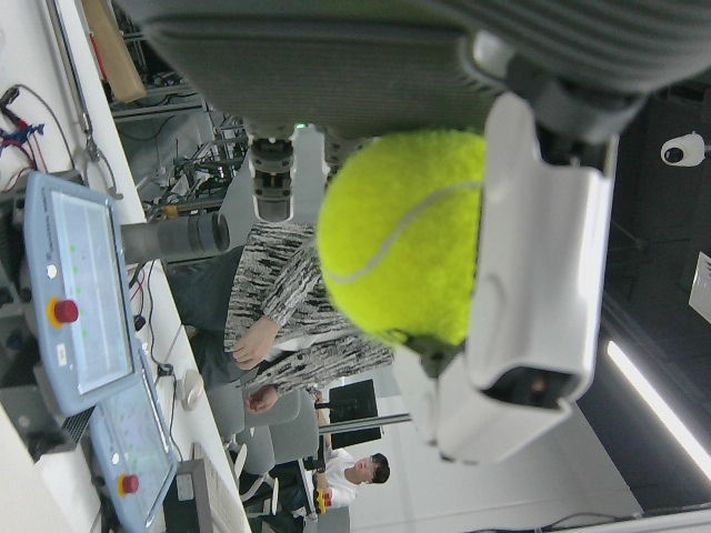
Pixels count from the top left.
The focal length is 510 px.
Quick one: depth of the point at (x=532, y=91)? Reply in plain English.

The camera sees the point at (x=532, y=91) at a depth of 2.5 inches.

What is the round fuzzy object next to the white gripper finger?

A tennis ball

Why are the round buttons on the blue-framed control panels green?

They're red, not green

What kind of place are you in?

You are in an indoor lab or workshop with white tables, control panels, cables and chairs.

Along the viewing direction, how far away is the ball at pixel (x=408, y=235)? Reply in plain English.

The photo places the ball at pixel (x=408, y=235) at a depth of 4.1 inches.

